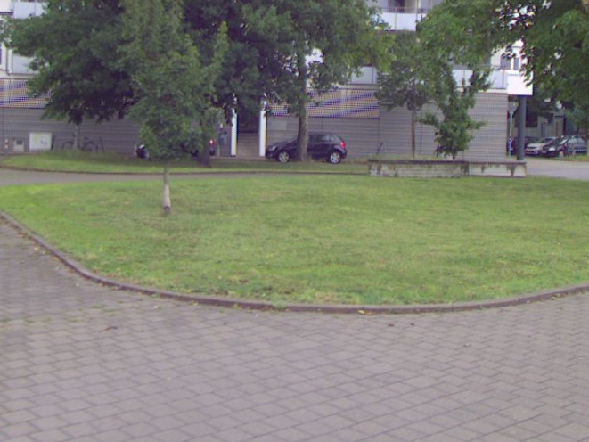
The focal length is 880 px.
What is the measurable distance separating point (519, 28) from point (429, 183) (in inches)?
153

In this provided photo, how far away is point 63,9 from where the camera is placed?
24779mm

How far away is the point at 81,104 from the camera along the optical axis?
33.0m

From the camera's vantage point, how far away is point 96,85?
2429cm

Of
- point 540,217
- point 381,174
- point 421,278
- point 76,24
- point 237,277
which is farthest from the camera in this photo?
point 76,24

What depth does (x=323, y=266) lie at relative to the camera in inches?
336

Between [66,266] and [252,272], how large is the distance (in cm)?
180

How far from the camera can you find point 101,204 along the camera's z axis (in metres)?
13.2

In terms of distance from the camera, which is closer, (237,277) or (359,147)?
(237,277)

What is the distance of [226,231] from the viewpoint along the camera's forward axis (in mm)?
10721

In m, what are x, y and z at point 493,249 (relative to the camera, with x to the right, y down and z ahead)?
(2.25, 0.30, 10.39)

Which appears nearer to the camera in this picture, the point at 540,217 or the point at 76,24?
the point at 540,217

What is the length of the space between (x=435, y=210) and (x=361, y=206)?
124 centimetres

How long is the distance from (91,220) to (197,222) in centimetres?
137

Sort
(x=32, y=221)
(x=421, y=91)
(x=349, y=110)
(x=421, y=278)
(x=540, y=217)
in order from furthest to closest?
(x=349, y=110) → (x=421, y=91) → (x=540, y=217) → (x=32, y=221) → (x=421, y=278)

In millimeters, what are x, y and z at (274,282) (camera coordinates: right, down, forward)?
(-178, 494, 7602)

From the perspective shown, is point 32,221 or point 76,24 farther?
point 76,24

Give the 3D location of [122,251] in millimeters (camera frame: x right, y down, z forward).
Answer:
(-1767, 299, 8997)

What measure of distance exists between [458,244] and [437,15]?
9.78 m

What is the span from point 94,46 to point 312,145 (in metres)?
19.7

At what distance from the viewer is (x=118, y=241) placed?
943 cm

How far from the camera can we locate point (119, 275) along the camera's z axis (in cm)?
772

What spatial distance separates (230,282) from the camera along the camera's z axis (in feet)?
24.7
